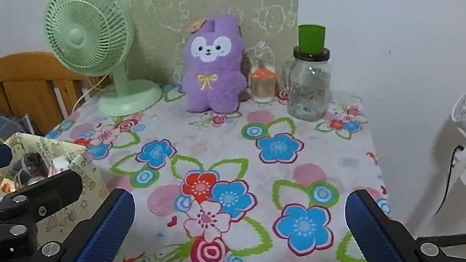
Suppose a camera move to centre the bottle at (x=306, y=76) is too large. Which side of centre will the bottle at (x=306, y=76) end up on, left or right?
left
Which direction of camera yaw, right or left, would take the bottle at (x=306, y=76) farther from the middle of the image?
left
